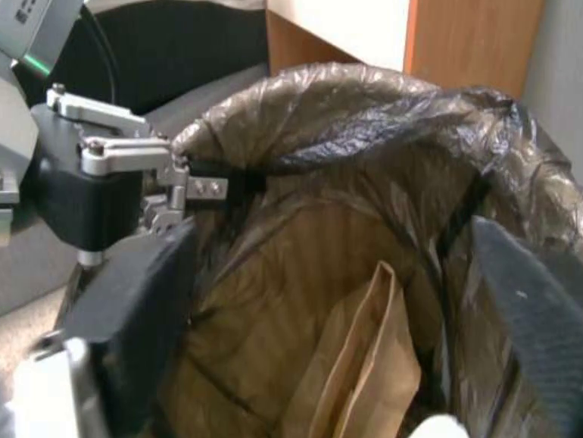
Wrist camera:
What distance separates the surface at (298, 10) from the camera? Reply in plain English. About 65 centimeters from the camera.
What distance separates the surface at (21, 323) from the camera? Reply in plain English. About 66 centimeters from the camera.
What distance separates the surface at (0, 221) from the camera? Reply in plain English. About 16 centimeters from the camera.
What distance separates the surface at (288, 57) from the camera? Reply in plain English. About 80 centimeters from the camera.
